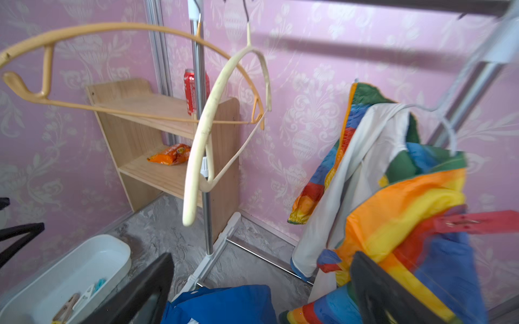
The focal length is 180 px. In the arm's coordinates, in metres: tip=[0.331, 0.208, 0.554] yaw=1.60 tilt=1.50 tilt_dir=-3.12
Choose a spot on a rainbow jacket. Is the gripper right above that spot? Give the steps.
Rainbow jacket: pixel (393, 196)
Going straight down, the gripper lands: below the picture
Offset right in the picture ≈ 0.148 m
Offset up in the picture ≈ 0.096 m
Picture right, in the arm's axes = (cos(yaw), sin(yaw)) = (cos(1.60), sin(1.60)) = (-0.029, 1.000)
Picture up, in the arm's axes = (-sin(yaw), cos(yaw)) = (-1.000, -0.029)
Move = offset right · picture right + offset up · picture up = 0.148 · (-0.029, 1.000) + 0.096 · (-1.000, -0.029) = (-0.100, 0.145) m
New position = tip + move = (0.331, 0.208) + (-0.100, 0.145) = (0.231, 0.353) m
Length of the move = √((-0.100)² + 0.145²) = 0.176 m
Lined up (within 0.02 m)? 0.176 ≥ 0.02, so no
